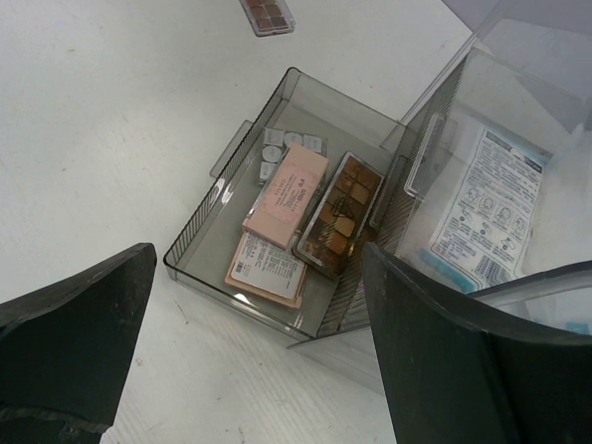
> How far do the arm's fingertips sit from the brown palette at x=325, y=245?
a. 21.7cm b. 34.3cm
a. 21.7cm
